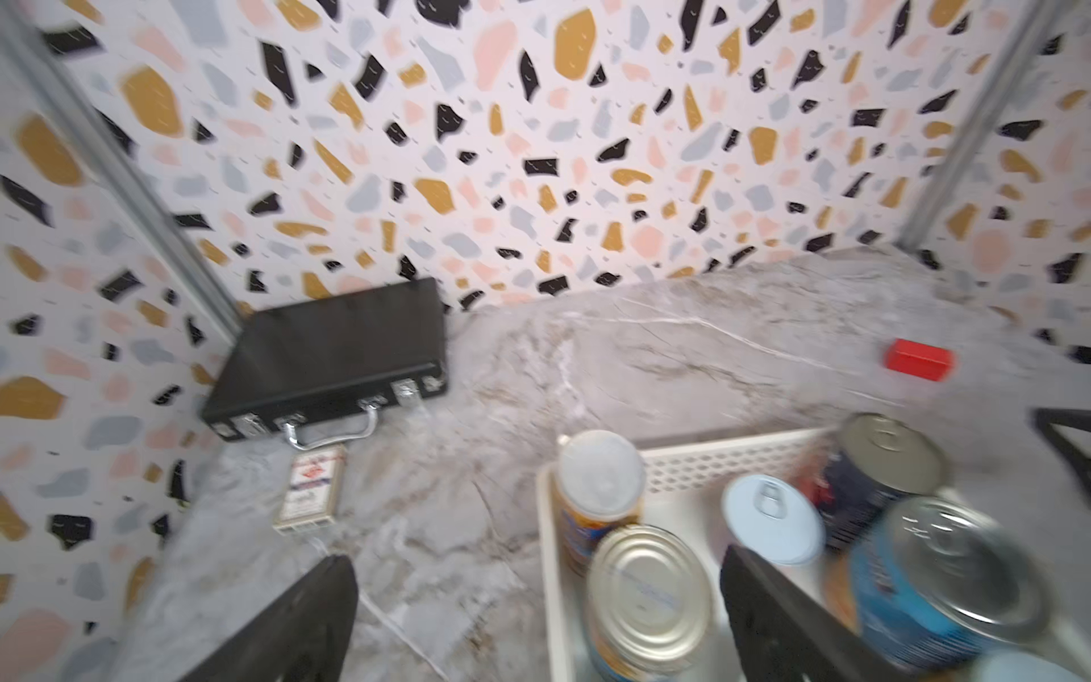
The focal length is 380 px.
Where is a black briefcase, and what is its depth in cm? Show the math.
Pixel: (350, 353)
Opposite edges: (211, 394), (445, 348)
Size in the image = √((445 - 211)² + (394 - 348)²) = 238 px
Physical size ≈ 29.4 cm
Distance = focal length × physical size / size in the image = 380 × 29.4 / 238 = 46.9 cm
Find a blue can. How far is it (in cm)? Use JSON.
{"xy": [949, 590], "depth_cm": 23.0}
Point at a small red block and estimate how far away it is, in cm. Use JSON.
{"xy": [915, 358], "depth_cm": 46.8}
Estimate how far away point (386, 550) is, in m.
0.393
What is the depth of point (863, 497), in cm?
30.0
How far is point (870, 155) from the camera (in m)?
0.627
